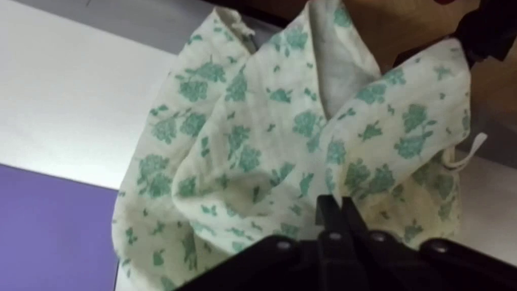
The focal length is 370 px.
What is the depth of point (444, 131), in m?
0.186
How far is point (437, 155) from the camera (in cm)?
20.3
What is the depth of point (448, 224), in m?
0.208
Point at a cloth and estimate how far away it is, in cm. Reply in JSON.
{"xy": [282, 125], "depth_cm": 21.0}
